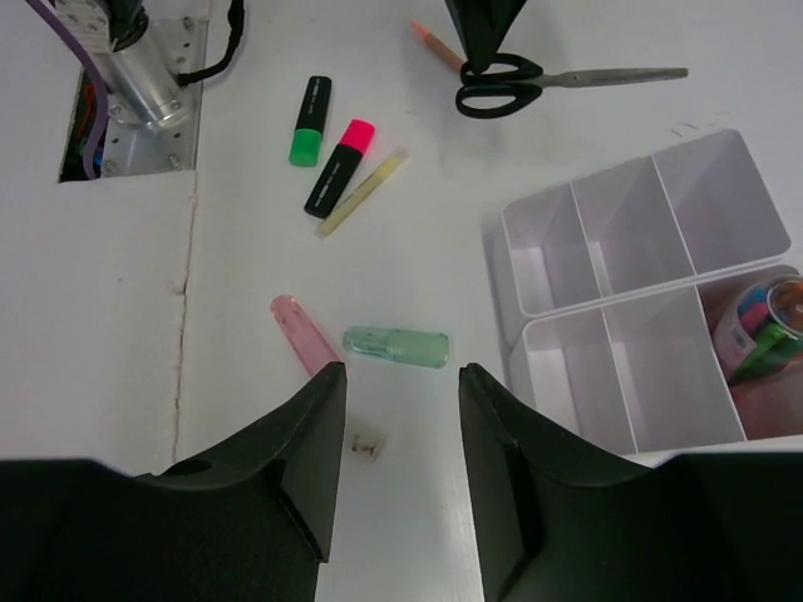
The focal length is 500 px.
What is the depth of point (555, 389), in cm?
38.3
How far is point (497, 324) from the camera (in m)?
0.407
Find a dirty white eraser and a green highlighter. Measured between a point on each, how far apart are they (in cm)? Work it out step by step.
Dirty white eraser: pixel (364, 439), depth: about 37.2 cm
Green highlighter: pixel (414, 348), depth: about 39.0 cm
Offset in the image plane: about 7.8 cm
Depth offset = 39.0 - 37.2 = 1.8 cm
Distance = sqrt(offset in the image plane^2 + depth offset^2) = sqrt(7.8^2 + 1.8^2) = 8.0 cm
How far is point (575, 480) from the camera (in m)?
0.066
